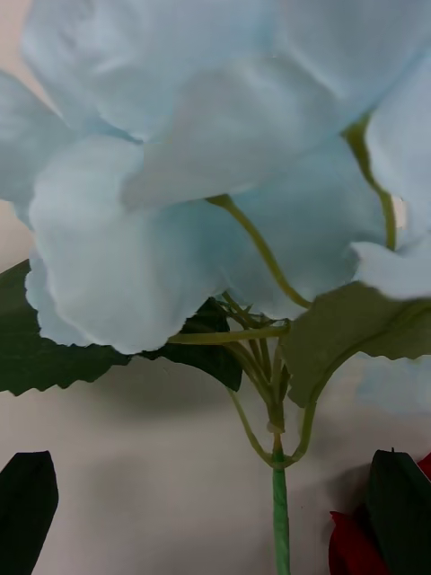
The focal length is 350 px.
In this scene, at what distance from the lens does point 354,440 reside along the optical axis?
0.156 meters

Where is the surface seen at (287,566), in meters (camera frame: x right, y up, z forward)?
(0.030, -0.112, 0.140)

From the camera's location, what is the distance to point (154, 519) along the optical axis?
0.138 metres

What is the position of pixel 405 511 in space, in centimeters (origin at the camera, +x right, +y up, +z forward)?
(4.6, -5.3, 8.3)

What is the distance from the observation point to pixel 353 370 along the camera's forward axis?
0.160 metres

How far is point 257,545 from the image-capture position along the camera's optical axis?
0.467 feet

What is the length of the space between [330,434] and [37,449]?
12.2cm

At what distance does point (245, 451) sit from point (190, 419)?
2.7 cm

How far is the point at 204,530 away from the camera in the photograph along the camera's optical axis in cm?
14.0

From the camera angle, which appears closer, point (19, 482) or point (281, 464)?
point (19, 482)

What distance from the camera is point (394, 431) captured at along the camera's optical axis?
0.159 metres

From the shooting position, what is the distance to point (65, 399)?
14.1 cm

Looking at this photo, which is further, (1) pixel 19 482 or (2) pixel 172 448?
(2) pixel 172 448

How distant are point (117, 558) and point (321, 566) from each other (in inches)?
3.27

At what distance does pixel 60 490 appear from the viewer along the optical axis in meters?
0.135

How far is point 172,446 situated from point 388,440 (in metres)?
0.097

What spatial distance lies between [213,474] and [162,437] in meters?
0.026

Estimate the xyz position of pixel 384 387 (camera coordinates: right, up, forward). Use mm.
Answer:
(79, -46, 161)

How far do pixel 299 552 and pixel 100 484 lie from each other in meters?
0.087

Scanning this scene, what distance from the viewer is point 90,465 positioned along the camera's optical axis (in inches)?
5.44

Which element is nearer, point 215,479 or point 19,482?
point 19,482
